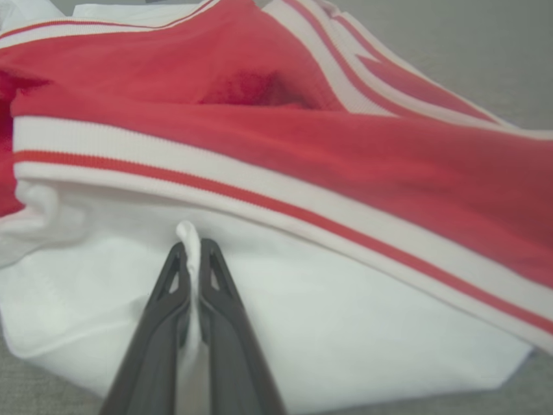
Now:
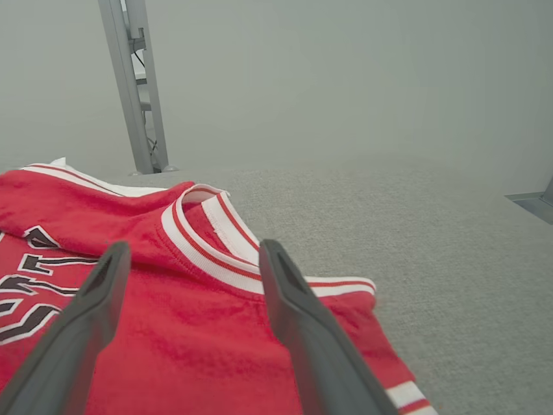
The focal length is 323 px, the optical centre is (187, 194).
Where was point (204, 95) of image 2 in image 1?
out of view
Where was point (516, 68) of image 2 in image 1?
out of view
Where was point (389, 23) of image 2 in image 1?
out of view
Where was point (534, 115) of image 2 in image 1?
out of view
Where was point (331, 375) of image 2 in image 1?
on the gripper
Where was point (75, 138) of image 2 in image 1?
out of view
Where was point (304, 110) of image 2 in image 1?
out of view
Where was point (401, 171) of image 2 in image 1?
out of view
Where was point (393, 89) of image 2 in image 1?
out of view
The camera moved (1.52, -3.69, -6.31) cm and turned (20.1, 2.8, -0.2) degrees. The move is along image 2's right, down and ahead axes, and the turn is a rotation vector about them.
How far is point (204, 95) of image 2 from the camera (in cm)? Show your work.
Same point in image 1: out of view, so can't triangulate
Depth ≈ 62.3 cm
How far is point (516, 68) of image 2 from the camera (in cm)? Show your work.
Same point in image 1: out of view, so can't triangulate
Depth ≈ 60.3 cm
